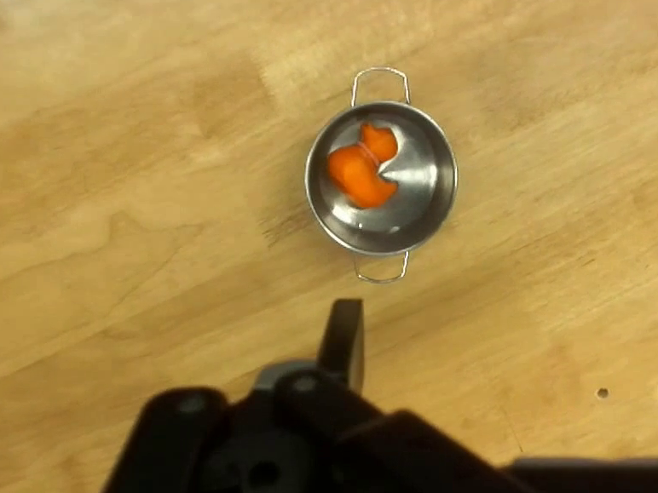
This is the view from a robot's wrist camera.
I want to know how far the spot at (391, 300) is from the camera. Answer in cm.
47.0
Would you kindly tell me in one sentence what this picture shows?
The picture shows a view from above of a two-handled metal pot holding an orange object on a wooden surface, with a dark gripper in the foreground.
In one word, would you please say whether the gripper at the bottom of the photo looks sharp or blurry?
Blurry
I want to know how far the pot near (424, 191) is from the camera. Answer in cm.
44.5
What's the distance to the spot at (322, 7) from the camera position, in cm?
43.1
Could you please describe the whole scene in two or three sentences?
A small, shiny metal pot with two wire handles sits on a light wooden surface, and a bright orange object with a rounded, lumpy shape lies inside it. Dark gripper parts reach in from the bottom of the view, and there is a small dark spot on the wood at the lower right.
